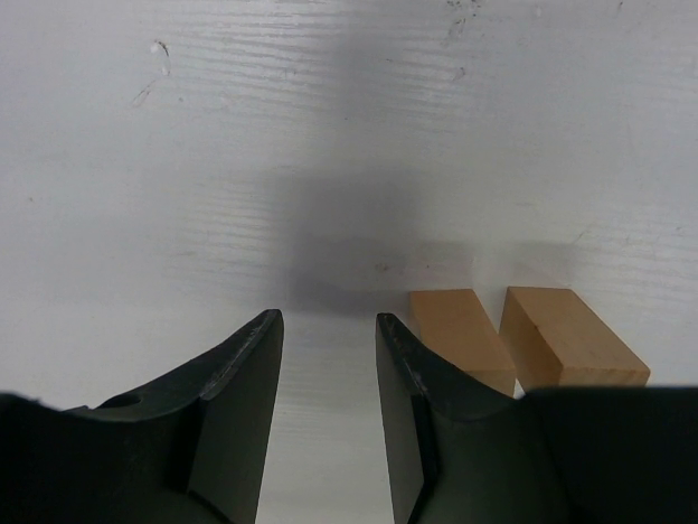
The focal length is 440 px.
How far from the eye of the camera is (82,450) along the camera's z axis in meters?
0.044

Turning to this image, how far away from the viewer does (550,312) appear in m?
0.147

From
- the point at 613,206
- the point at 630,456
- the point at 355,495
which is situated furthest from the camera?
the point at 355,495

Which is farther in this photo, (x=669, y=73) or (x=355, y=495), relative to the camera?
(x=355, y=495)

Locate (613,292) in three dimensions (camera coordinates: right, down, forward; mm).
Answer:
(100, 12, 164)

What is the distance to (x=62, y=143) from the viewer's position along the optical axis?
145 mm

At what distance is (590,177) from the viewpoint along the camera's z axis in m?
0.148

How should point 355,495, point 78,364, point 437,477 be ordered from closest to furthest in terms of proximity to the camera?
point 437,477 < point 78,364 < point 355,495

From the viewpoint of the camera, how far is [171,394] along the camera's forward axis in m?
0.077

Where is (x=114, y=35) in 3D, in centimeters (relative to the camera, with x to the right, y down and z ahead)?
(-7.1, -6.9, 13.3)

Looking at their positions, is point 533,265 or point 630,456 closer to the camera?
point 630,456

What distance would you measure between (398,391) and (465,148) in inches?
3.47

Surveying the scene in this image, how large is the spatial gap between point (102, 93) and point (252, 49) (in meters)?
0.051

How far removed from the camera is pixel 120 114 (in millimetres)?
142

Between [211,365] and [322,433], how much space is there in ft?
0.373

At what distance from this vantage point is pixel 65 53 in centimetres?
13.5

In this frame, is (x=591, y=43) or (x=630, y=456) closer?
(x=630, y=456)

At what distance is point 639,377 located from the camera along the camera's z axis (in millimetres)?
120

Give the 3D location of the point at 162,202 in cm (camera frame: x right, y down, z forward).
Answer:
(-6.5, -2.1, 15.3)

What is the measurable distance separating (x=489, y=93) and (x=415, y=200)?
0.041 metres

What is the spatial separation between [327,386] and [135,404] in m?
0.120

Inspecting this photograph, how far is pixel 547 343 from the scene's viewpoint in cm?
13.0

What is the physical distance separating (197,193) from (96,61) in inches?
1.95
